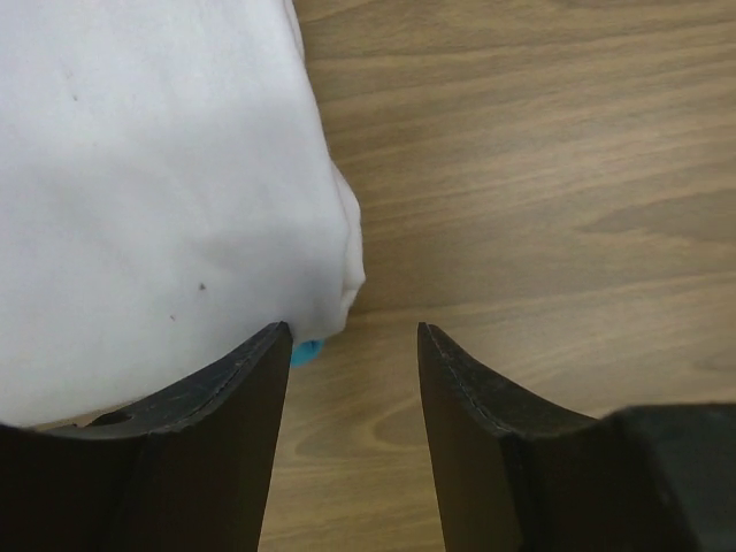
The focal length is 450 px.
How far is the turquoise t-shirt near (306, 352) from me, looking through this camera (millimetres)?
177 mm
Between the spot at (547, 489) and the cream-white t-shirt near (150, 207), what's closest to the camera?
the spot at (547, 489)
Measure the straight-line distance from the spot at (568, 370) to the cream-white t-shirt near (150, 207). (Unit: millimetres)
183 mm
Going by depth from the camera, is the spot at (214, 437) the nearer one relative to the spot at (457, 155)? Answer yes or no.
yes
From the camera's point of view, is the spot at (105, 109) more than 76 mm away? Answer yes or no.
yes
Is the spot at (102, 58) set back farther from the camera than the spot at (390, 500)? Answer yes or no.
no
